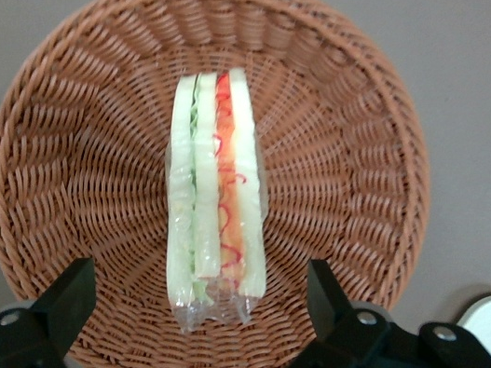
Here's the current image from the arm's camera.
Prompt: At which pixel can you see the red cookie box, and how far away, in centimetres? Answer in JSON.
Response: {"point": null, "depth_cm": null}

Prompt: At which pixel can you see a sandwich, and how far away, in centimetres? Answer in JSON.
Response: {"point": [214, 201], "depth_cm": 18.2}

